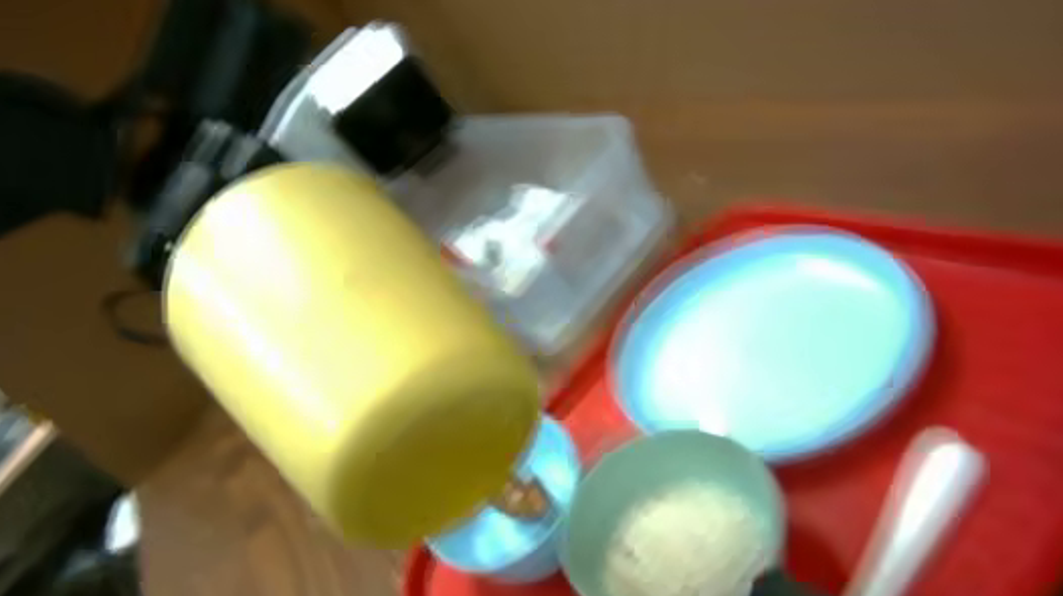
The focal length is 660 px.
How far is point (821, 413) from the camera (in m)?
0.379
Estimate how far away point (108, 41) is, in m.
0.718
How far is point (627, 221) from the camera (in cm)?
55.5
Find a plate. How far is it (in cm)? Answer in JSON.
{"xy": [775, 342], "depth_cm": 43.1}
